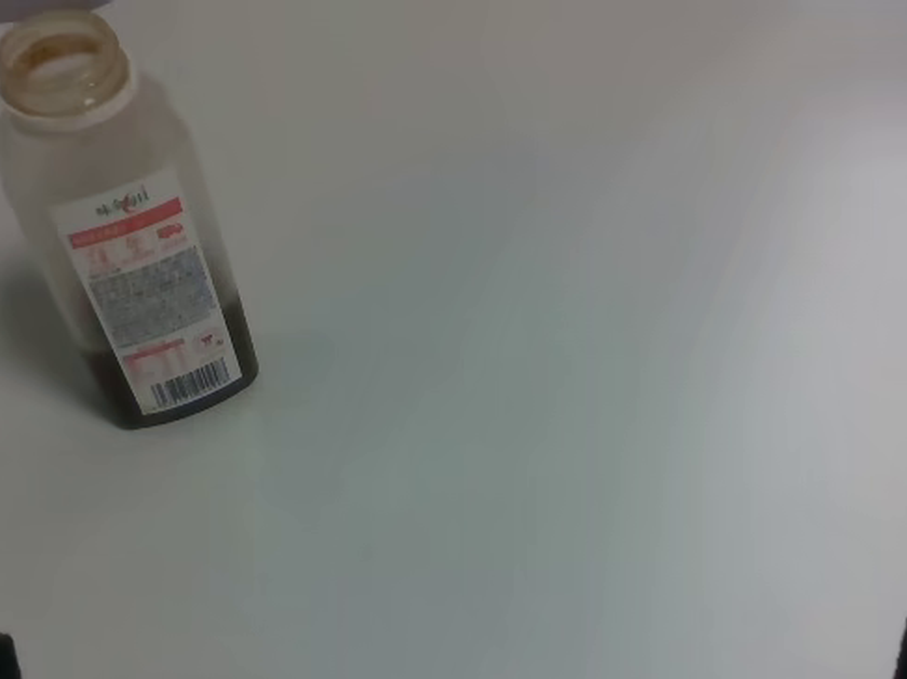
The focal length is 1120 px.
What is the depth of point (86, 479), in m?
0.426
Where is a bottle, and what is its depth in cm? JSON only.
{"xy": [92, 149], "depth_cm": 33.9}
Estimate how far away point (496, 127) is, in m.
0.539
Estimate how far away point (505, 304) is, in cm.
47.1
